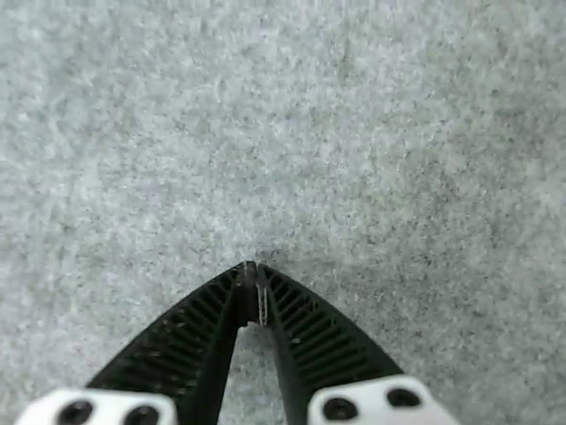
Checking: how far is the spot at x=366, y=397 from my camera right now in inches? Digits only.
=> 2.9
In this picture, how far from the camera is the desk near x=370, y=133 in inches? Digits only.
=> 5.1
Determine the additional camera distance of the spot at x=518, y=69 over the spot at x=147, y=395. In inches, please. Digits only.
=> 2.1
Depth of the spot at x=263, y=55 from the viewer in inches? Digits only.
=> 5.2
What's the distance from my viewpoint to the spot at x=539, y=88 in inches? Digits only.
=> 5.0
What is the depth value of the spot at x=437, y=148 in inches? Digits only.
=> 5.1
Give the 3D distance separating the desk near x=370, y=133 and the spot at x=437, y=148. In inches, please. Digits only.
=> 0.8
